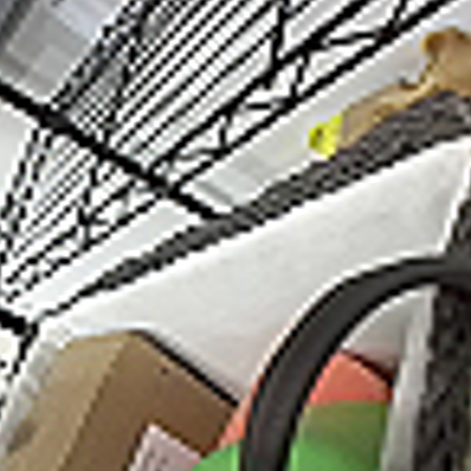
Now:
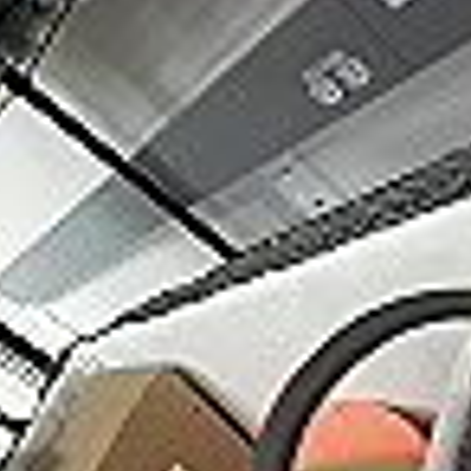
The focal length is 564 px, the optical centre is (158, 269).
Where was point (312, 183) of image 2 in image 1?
[91, 4]
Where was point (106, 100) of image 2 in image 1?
out of view
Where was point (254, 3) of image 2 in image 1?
out of view
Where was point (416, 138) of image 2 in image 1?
out of view
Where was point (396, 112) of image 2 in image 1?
out of view
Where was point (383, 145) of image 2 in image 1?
out of view
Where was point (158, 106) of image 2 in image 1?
out of view
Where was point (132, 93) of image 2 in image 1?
out of view
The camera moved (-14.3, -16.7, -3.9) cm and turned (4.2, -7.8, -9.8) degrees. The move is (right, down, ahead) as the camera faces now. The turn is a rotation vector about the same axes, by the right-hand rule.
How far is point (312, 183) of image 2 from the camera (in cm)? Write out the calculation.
Match in image 1: (91, 4)
Lens distortion: small
Corrected for the turn = (91, 4) rotated by (-4.2, 7.8, 9.8) degrees = (210, 52)
Shift in y = 52 - 183 = -131 px
Pixels from centre = 52 - 269 = -217 px
Depth = (focal length * move down - pixels from centre * move ahead) / shift = (564 * (-16.7) - (-217) * (-3.9)) / (-131) = (-9418.8 - 846.3) / (-131) = -10265.1 / (-131) = 78.4 cm
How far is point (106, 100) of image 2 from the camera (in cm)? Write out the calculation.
Match in image 1: out of view, so can't triangulate
Depth ≈ 84.6 cm
